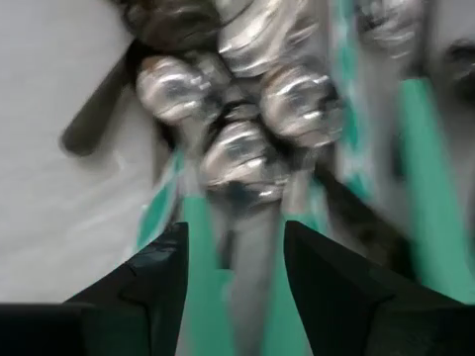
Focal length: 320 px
1. to point at the teal handle located at (444, 261) how must the gripper move in left right and up down
Answer in a sentence.
The offset is 8.5 cm to the right and 1.7 cm down.
2. Sideways and up-down adjustment to point the claw at the thick teal-green handle located at (205, 310)? Reply in plain English.
0.9 cm to the left and 3.0 cm down in the gripper's frame.
3. Along the direction of approach, how far does the teal handle located at (444, 261) lie ahead of the tips? Tell me briefly.
1.0 cm forward.
